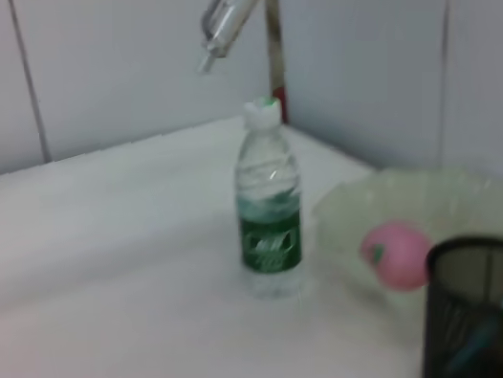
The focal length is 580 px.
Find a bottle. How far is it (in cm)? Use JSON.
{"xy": [268, 193], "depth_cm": 50.1}
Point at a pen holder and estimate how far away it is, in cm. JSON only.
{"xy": [476, 339], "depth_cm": 35.7}
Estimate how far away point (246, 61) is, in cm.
101.6
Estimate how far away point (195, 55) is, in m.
0.971
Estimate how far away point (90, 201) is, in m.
0.771
